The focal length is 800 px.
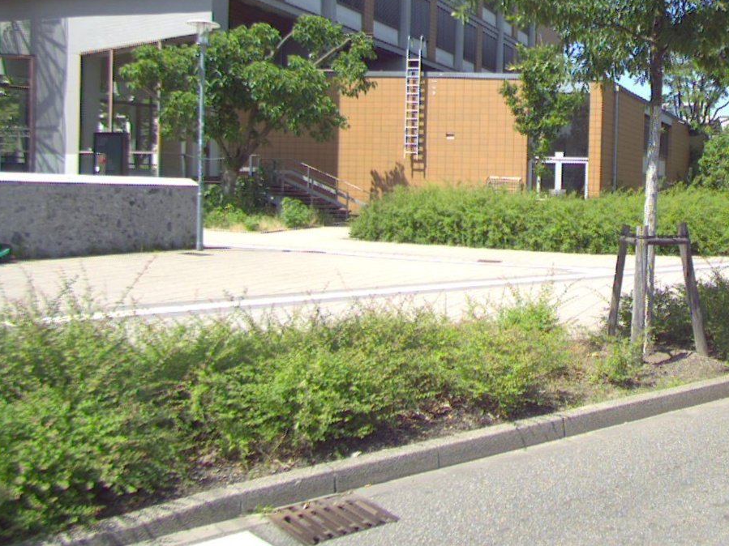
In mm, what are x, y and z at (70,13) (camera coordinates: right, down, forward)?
(-9946, -8632, 29214)

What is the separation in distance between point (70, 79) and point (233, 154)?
7.38m

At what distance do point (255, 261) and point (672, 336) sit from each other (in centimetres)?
792

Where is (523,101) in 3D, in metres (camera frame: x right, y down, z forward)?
(4.05, -4.25, 20.21)

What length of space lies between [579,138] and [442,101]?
7.62 metres

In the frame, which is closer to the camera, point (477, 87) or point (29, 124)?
point (477, 87)

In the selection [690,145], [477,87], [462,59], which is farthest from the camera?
[462,59]

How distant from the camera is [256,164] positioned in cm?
2929

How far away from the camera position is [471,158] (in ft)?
88.8

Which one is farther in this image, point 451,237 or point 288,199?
point 288,199

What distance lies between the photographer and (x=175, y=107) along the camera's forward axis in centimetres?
2388

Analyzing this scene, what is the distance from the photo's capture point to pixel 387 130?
28191 mm

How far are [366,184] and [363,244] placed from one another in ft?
32.5

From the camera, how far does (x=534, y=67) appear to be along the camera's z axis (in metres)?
7.47

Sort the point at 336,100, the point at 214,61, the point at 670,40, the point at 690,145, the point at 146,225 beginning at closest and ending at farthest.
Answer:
the point at 670,40 < the point at 146,225 < the point at 214,61 < the point at 336,100 < the point at 690,145

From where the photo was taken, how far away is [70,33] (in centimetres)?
2925

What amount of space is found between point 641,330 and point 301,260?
27.7ft

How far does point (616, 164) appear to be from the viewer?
88.3ft

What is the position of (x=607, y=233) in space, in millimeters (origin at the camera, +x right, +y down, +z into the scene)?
(5569, -835, 17943)

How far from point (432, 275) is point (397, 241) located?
23.9 ft

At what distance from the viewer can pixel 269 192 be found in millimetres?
27065

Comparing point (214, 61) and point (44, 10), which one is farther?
point (44, 10)

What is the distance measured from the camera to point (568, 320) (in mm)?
8693
